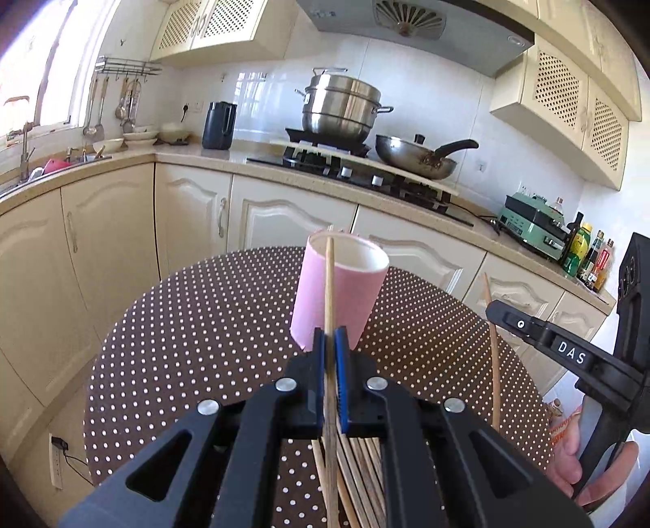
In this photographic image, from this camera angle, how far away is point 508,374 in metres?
0.277

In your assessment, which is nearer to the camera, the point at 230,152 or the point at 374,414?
the point at 374,414

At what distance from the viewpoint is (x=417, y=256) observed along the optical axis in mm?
698

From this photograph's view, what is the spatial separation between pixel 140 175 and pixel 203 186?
0.297 meters

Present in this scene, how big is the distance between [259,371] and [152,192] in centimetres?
96.9

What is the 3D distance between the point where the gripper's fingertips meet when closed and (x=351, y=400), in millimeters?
62

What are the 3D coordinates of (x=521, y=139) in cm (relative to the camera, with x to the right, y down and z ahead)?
(99.4, -68.0, 84.8)

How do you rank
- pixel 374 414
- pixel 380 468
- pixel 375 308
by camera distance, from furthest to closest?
1. pixel 375 308
2. pixel 380 468
3. pixel 374 414

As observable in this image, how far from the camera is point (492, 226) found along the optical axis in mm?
739

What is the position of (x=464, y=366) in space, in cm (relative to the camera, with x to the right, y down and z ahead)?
(18.4, 12.7, 28.4)

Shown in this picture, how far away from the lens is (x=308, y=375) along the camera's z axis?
0.083m

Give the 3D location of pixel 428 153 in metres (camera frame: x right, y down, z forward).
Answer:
(0.319, -0.376, 0.682)

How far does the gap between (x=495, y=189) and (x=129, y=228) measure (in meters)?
1.673

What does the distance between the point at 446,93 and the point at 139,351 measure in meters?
1.384

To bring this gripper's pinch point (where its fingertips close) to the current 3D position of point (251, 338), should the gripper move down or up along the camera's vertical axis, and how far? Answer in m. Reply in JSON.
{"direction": "down", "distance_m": 0.037}

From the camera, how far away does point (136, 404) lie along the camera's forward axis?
144 millimetres

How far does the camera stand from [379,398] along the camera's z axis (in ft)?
0.225

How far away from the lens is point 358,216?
686 mm

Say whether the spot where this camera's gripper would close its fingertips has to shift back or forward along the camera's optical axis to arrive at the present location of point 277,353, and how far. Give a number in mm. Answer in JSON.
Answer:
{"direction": "forward", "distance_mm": 116}

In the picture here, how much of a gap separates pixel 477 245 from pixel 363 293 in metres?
0.580

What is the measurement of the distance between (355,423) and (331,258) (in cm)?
12.1

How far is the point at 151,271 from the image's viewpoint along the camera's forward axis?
0.952 metres

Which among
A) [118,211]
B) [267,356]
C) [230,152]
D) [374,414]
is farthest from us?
[230,152]

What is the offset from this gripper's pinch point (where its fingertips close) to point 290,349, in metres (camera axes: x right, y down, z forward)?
(-0.039, 0.048, 0.126)

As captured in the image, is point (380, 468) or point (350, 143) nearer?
point (380, 468)

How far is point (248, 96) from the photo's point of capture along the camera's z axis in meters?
1.099
